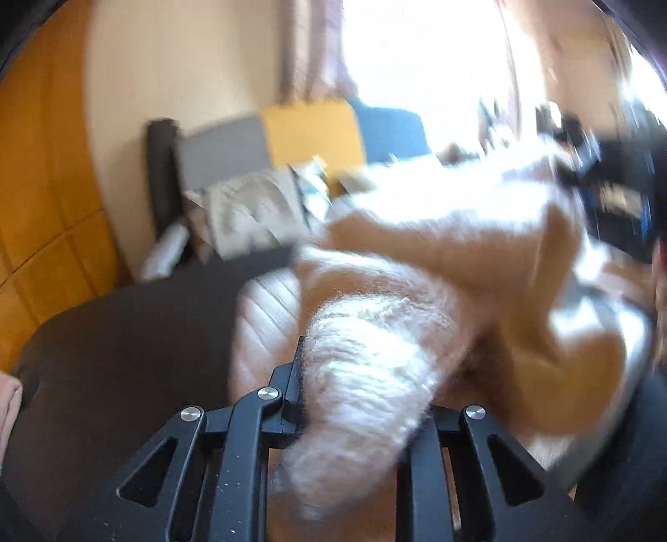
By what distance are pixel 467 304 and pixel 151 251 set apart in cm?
147.1

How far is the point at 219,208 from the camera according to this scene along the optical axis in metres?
0.84

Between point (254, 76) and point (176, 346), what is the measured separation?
1.25 m

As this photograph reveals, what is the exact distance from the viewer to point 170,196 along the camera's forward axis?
0.92 metres

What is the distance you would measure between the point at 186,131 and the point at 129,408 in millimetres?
1206

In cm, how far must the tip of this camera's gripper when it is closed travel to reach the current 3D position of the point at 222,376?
17.0

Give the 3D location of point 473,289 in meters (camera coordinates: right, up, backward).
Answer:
(0.060, -0.005, -0.095)

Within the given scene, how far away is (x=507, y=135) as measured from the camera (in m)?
1.28

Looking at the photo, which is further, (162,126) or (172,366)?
(162,126)

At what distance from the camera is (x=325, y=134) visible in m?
0.97

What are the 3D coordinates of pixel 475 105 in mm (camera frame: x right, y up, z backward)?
(1083, 1259, -1346)

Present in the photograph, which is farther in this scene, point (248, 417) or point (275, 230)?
point (275, 230)

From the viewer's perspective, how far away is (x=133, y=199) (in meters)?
0.99

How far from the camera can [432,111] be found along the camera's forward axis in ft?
4.16

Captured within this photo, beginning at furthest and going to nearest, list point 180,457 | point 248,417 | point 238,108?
point 238,108 > point 248,417 > point 180,457

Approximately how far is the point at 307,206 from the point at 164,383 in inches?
30.60

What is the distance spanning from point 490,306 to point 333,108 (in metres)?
1.15

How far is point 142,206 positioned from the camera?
3.376 ft

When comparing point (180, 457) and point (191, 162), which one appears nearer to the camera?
point (180, 457)

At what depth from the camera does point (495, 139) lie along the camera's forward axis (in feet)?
4.06

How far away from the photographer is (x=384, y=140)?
104.9 cm

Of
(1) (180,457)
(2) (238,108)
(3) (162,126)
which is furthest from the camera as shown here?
(2) (238,108)

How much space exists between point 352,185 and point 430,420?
0.98 m

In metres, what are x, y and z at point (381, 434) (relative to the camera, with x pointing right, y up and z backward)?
(0.014, -0.043, -0.059)

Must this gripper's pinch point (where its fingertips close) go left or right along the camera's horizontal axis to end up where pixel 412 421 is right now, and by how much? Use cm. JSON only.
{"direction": "right", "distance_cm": 2.4}

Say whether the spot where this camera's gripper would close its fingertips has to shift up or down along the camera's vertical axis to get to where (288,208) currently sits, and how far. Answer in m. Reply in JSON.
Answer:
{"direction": "up", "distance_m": 0.276}

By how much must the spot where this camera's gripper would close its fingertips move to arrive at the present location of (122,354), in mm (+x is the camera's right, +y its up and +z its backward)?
(-285, -72, -128)
